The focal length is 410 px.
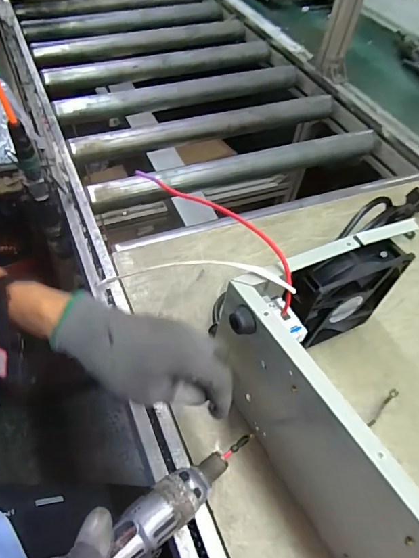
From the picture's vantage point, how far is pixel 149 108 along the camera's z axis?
0.954m

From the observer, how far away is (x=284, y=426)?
424 millimetres

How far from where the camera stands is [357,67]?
1.145m

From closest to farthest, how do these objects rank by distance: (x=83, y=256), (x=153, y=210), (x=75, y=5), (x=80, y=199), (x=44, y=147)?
1. (x=83, y=256)
2. (x=80, y=199)
3. (x=44, y=147)
4. (x=153, y=210)
5. (x=75, y=5)

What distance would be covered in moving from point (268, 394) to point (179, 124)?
0.637m

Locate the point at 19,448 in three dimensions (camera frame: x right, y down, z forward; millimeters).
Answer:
(-570, 508, 1108)

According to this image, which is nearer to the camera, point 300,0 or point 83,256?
point 83,256

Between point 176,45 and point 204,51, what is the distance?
3.66 inches

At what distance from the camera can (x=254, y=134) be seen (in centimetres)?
95.8

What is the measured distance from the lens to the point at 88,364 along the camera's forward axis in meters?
0.296

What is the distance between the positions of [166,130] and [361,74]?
1.916 feet

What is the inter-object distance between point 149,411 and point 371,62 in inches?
42.67

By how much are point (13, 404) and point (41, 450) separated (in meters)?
0.161

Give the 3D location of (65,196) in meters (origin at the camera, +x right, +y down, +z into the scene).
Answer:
(-0.233, -0.130, 0.642)

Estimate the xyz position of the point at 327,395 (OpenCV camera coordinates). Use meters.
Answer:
(0.086, 0.088, 0.306)

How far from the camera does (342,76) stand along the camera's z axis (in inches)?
40.76

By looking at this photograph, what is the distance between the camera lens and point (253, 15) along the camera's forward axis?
1.234 meters

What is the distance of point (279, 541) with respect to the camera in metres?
0.360

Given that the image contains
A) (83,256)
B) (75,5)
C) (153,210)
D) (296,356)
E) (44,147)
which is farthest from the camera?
(75,5)

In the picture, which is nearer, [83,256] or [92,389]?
[83,256]

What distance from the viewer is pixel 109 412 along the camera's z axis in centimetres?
115.0

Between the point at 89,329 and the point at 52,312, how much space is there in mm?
33
